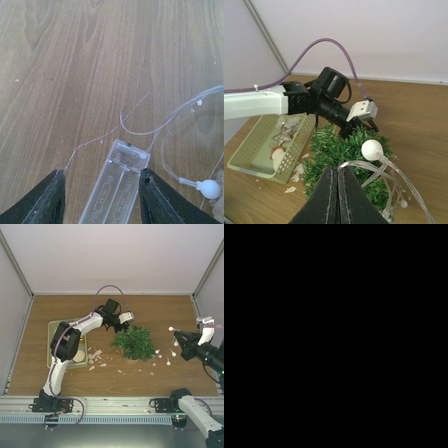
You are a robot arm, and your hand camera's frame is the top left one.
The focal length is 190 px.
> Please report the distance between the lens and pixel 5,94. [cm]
Around 17.9 centimeters
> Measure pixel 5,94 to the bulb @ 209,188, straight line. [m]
Around 0.206 meters
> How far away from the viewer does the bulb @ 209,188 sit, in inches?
Around 6.5 inches
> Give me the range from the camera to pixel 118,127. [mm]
Around 182 millimeters
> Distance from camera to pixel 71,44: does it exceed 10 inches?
No
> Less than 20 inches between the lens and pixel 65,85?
Yes
